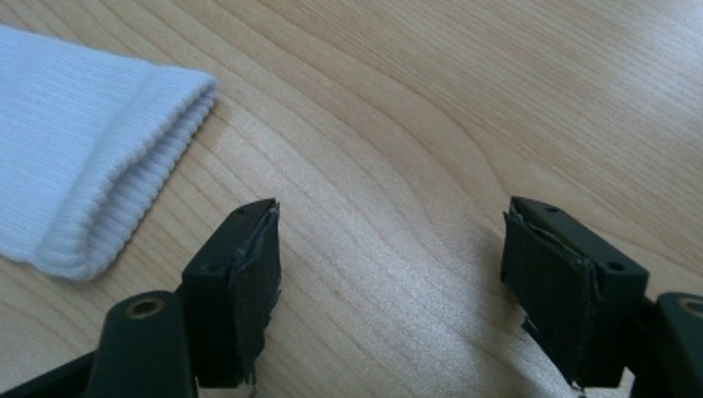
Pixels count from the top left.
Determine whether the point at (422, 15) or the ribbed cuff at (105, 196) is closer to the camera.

the ribbed cuff at (105, 196)

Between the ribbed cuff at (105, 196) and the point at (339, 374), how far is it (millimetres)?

76 millimetres

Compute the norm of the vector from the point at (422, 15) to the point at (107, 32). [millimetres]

118 millimetres

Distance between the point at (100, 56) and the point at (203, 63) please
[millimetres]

33 millimetres

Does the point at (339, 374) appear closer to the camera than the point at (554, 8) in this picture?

yep

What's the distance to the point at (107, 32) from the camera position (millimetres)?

150 millimetres

